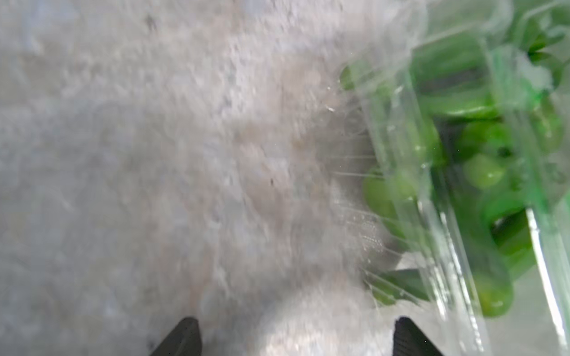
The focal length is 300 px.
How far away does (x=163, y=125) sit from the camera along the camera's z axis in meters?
0.096

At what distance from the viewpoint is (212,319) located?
4.05 inches

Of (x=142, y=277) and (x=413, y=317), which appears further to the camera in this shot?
(x=413, y=317)

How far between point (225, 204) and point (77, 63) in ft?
0.189

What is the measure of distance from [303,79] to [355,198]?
5.1 centimetres

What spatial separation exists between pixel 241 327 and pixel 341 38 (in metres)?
0.110

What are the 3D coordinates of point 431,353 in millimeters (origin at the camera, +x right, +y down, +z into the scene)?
(37, 41, 77)

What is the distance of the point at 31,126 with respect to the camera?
0.083m

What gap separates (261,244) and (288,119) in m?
0.044

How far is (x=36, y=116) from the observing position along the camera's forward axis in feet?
0.273

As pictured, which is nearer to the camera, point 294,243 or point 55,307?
point 55,307

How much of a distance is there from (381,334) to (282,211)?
70 mm

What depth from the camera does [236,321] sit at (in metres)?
0.106

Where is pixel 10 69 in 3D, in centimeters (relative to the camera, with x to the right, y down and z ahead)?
(-7.2, -2.7, 8.1)

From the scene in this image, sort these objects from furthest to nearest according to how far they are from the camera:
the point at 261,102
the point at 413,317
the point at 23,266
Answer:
the point at 413,317 → the point at 261,102 → the point at 23,266

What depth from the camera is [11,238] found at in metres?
0.082

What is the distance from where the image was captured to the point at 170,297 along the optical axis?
0.097m

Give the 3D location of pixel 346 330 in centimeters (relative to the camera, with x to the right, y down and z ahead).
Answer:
(2.5, 5.7, 12.5)

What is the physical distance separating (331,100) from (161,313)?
0.300 ft

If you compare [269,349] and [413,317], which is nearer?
[269,349]

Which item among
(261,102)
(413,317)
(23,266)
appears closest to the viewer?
(23,266)

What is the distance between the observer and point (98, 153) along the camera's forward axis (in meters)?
0.089

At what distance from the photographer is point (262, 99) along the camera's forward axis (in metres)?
0.109
